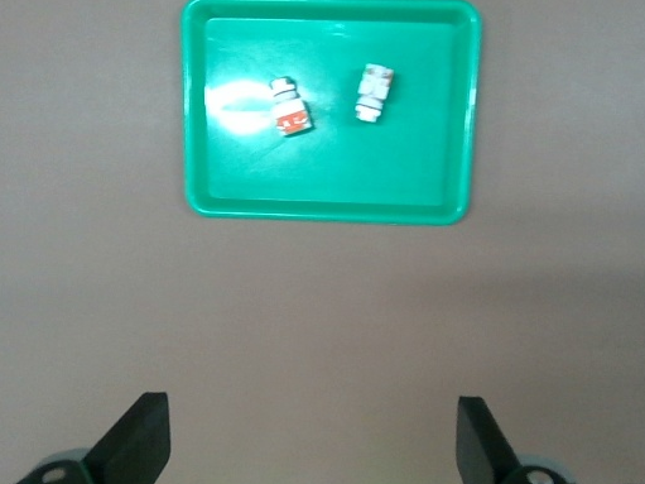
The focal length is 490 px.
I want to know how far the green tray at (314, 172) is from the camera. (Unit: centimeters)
60.3 centimeters
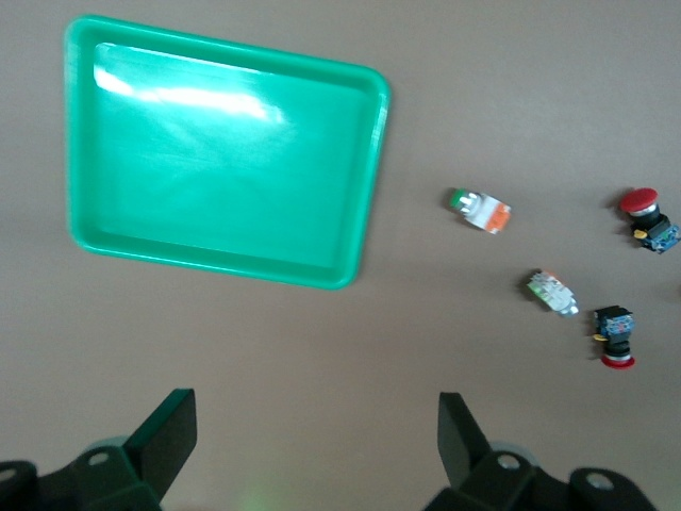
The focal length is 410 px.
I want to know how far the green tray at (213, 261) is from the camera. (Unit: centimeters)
49.6 centimeters
